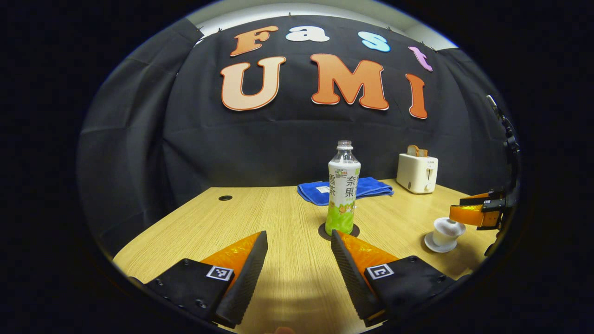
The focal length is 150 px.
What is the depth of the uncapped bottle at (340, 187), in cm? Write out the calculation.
Real size ≈ 5.0 cm
Edges: (329, 187), (356, 189)
Apparent size = sqrt((356 - 329)^2 + (189 - 187)^2) = 27 px
Distance = focal length * real size / apparent size = 150 * 5.0 / 27 = 27.8 cm
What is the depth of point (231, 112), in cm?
52.8
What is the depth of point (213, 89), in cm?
49.4
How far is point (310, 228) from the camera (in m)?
0.328
